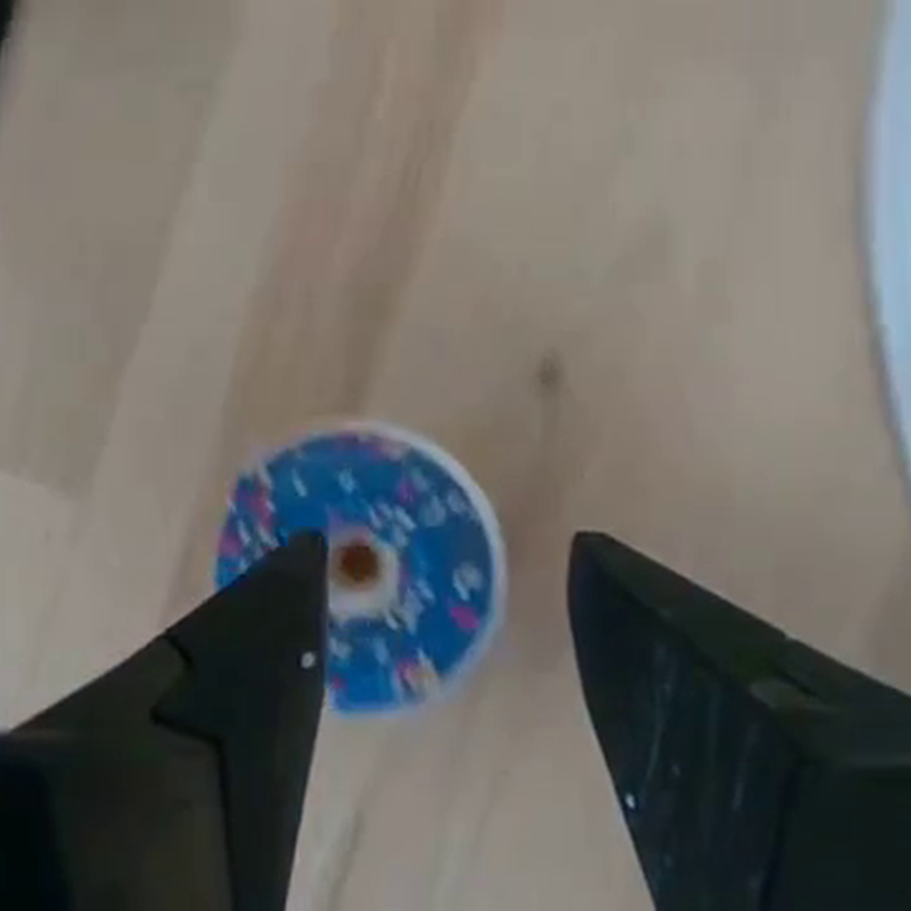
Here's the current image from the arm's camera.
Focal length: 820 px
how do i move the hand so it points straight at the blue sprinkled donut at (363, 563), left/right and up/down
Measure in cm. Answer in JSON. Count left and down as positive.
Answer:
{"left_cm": 1.2, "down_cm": -0.5}
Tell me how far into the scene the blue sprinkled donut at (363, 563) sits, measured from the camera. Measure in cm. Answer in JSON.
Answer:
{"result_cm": 10.8}
